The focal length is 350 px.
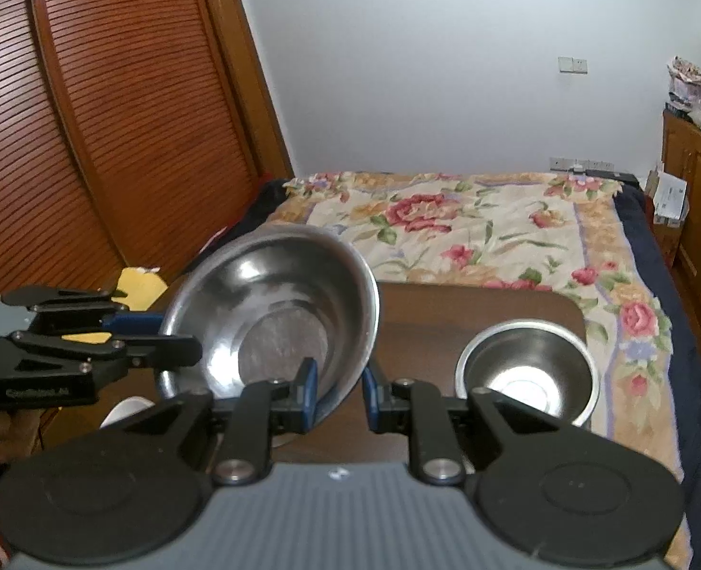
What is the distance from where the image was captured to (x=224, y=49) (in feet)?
3.696

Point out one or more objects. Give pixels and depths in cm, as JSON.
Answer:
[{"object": "smaller steel bowl", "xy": [527, 369], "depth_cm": 29.7}, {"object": "brown desk", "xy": [477, 314], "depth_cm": 37.9}, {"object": "large steel bowl", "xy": [272, 314], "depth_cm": 20.3}]

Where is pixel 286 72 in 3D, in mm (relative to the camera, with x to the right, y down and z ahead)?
(-418, -1413, 2010)

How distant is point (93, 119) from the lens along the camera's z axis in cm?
75.1

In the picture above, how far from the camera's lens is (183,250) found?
114.9 centimetres

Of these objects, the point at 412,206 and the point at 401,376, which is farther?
the point at 412,206

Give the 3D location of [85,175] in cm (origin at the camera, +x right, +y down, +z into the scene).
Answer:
(-76.1, -31.5, 76.7)

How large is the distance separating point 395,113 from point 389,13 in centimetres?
63.4

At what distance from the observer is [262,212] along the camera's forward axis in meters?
1.345

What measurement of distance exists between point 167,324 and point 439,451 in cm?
17.0

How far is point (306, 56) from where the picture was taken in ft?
6.201

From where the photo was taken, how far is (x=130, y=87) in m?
0.837

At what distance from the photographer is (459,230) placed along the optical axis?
1.041 meters

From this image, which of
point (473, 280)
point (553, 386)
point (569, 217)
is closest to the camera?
point (553, 386)

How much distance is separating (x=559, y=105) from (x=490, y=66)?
441 millimetres

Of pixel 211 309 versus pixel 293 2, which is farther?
pixel 293 2

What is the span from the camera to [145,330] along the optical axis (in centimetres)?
18.9
